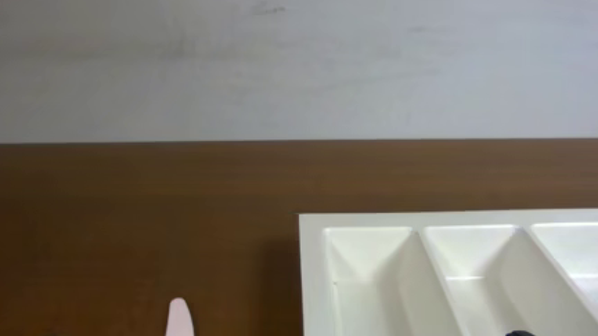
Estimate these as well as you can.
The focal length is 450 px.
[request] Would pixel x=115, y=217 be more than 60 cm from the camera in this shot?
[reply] Nope.
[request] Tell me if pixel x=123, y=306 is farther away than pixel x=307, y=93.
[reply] Nope.
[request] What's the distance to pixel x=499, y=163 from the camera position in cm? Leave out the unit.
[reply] 55.6
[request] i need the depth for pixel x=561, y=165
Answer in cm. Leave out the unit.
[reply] 55.0
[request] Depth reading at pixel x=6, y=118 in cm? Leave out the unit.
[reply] 60.3
